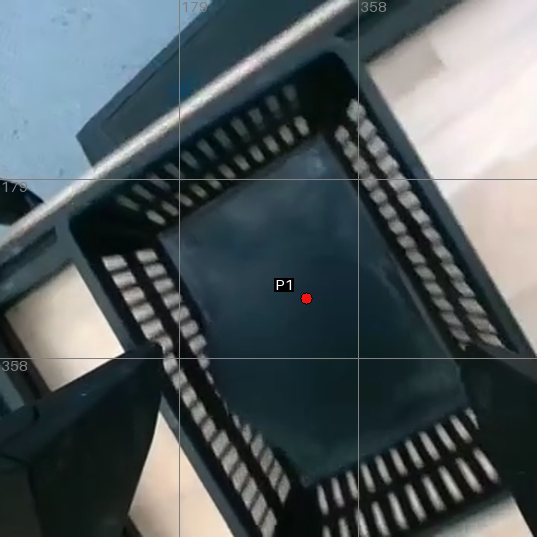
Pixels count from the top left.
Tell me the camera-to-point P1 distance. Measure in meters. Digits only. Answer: 0.207
